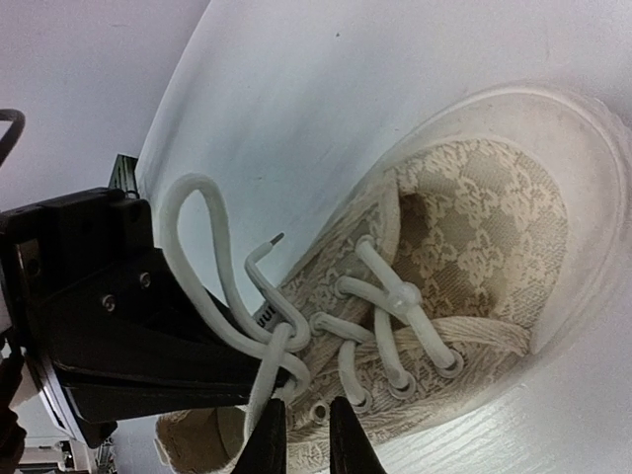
Is the target, the shoe at (486,229), left or right of where the fingers are?
Answer: Easy: right.
Range to the shoe at (486,229)?
Answer: Estimated at 94 millimeters.
